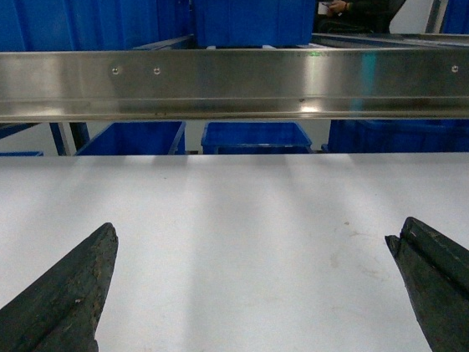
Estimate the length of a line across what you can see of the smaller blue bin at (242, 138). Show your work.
True span: about 39.8 cm
Edge pixels: (201, 138), (308, 138)
Span in pixels = 308 - 201 = 107 px
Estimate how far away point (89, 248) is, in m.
0.08
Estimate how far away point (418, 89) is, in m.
0.48
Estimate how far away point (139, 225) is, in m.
0.42
